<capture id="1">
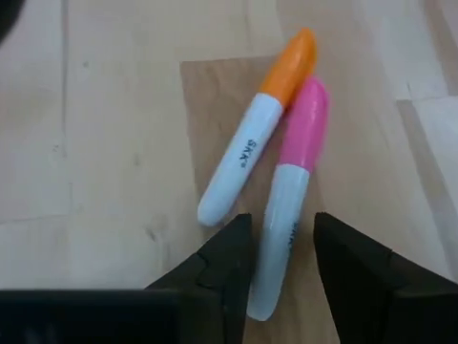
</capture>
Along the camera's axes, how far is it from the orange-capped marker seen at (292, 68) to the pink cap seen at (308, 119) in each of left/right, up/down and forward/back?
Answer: 5mm right, 21mm down, 8mm back
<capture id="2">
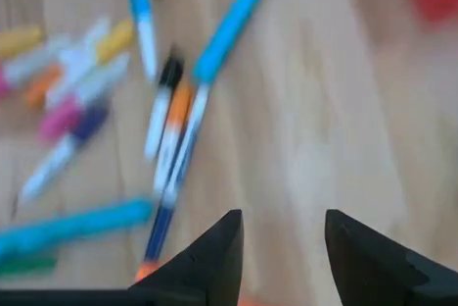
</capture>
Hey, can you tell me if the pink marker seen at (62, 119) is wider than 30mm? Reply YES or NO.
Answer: NO
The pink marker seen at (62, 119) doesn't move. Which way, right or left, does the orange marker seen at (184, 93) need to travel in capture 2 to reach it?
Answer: left
